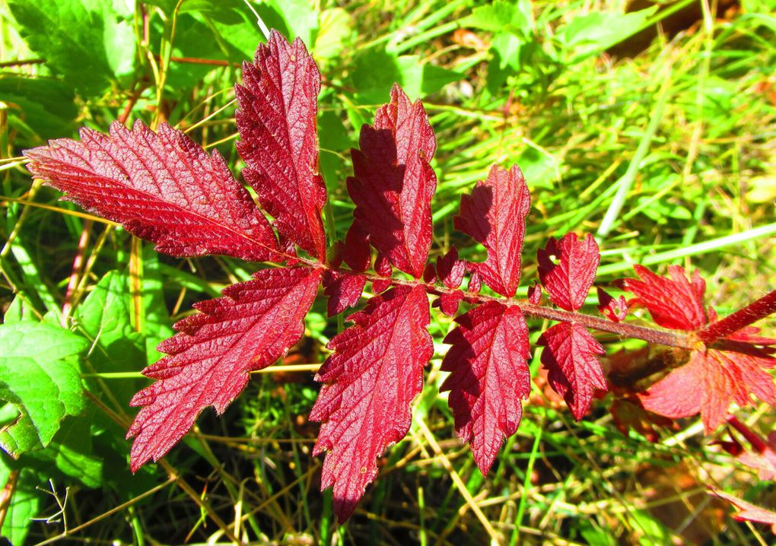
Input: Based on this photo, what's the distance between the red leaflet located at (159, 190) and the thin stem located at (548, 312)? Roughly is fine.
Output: Measured in 3D, the distance from the red leaflet located at (159, 190) to the thin stem located at (548, 312) is 3 inches.
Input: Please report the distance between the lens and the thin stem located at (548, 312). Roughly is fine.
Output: The thin stem located at (548, 312) is at a depth of 5 inches.
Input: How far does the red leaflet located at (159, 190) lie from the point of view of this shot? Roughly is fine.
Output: The distance from the camera to the red leaflet located at (159, 190) comes out to 5 inches.
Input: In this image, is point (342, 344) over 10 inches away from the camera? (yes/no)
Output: no
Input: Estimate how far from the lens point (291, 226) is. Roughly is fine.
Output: Seen from the camera, point (291, 226) lies at a depth of 5 inches.
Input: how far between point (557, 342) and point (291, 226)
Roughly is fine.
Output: Taking depth into account, point (557, 342) and point (291, 226) are 2 inches apart.
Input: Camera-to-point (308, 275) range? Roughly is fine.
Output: From where the picture was taken, point (308, 275) is about 5 inches away.
